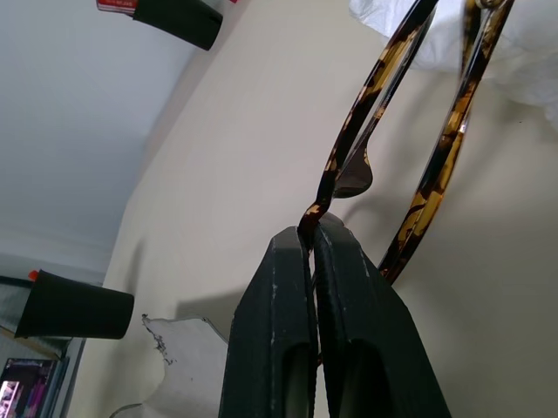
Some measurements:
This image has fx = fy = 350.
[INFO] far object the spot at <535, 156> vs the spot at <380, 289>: The spot at <535, 156>.
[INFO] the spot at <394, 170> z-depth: 13.4 centimetres.
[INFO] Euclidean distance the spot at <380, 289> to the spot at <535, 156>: 6.6 centimetres.
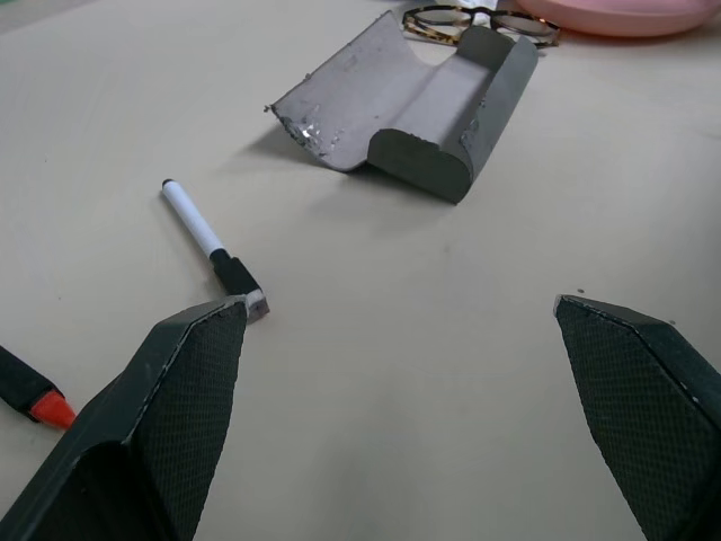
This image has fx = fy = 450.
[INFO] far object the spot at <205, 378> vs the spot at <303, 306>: The spot at <303, 306>.
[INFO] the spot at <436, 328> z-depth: 17.6 centimetres.
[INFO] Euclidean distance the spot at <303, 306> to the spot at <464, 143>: 11.2 centimetres.
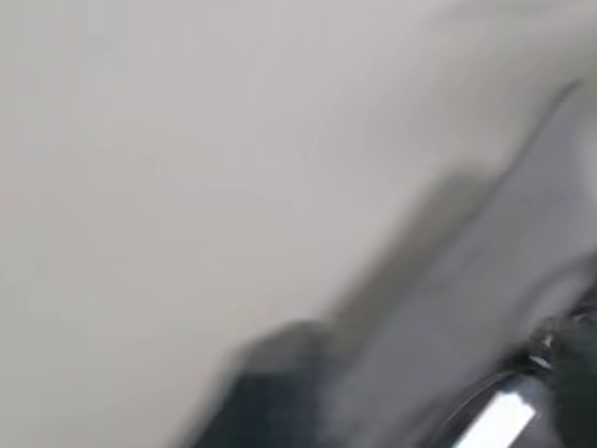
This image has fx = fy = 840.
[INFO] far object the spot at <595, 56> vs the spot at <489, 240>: The spot at <595, 56>.
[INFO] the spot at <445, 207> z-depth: 26.1 centimetres.
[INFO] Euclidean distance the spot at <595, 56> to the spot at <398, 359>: 16.8 centimetres.
